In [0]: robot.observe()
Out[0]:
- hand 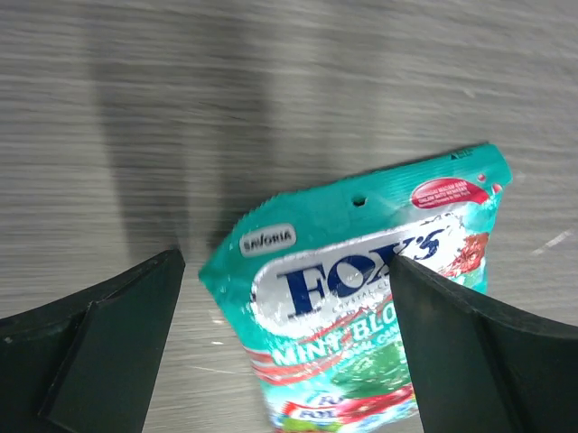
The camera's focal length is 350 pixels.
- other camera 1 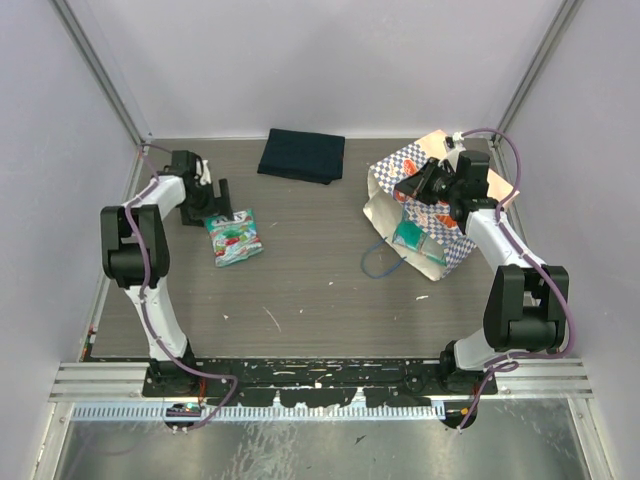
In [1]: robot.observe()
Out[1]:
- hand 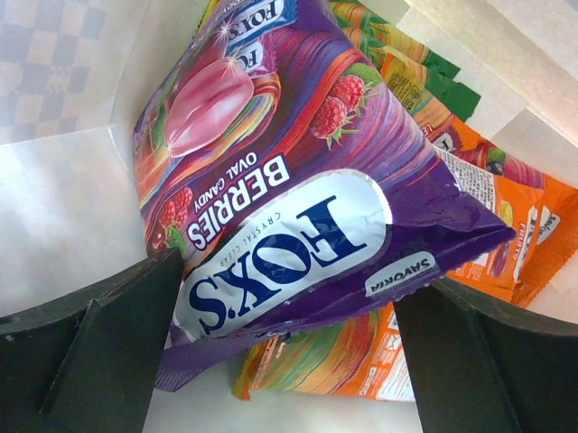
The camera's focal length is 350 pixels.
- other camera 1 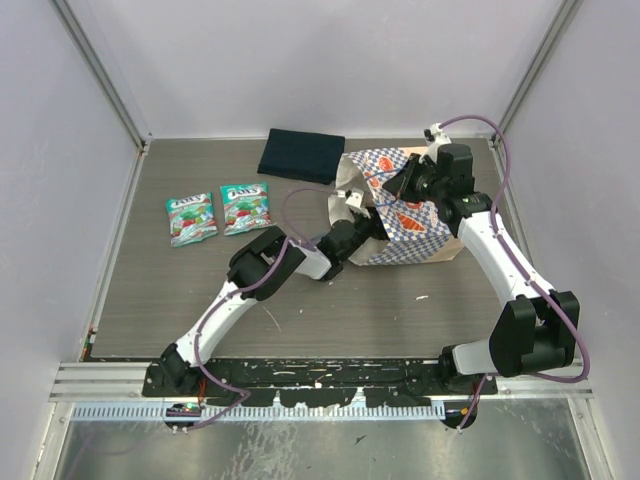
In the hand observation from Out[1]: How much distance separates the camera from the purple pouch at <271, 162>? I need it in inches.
Its depth is about 4.4 inches.
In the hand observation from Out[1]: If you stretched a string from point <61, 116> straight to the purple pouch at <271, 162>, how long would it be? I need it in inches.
Approximately 5.7 inches.
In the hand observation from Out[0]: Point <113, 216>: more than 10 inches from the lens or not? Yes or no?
no
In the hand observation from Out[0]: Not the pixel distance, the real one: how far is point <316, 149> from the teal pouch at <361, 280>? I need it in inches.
About 2.2 inches apart.
